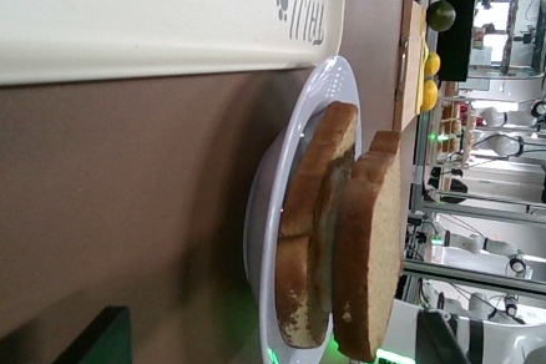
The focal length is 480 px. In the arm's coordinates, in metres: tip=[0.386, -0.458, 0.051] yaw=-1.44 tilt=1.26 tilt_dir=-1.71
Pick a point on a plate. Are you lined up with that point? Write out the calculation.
Plate: pixel (322, 89)
Where the gripper would land, going straight down: (131, 305)
Offset right in the image ≈ 0.158 m
Offset up in the image ≈ 0.052 m
Image right, in the arm's axes = (cos(yaw), sin(yaw)) = (cos(-1.44), sin(-1.44)) = (0.130, -0.991)
Image up, in the arm's axes = (-sin(yaw), cos(yaw)) = (0.991, 0.130)
Move = offset right × image right + offset up × image up = 0.158 × (0.130, -0.991) + 0.052 × (0.991, 0.130) = (0.072, -0.150) m
Goal = tip + move = (0.386, -0.458) + (0.072, -0.150) = (0.458, -0.608) m
Length of the move = √(0.072² + (-0.150)²) = 0.166 m
Lined up (within 0.02 m)? 0.166 ≥ 0.02, so no
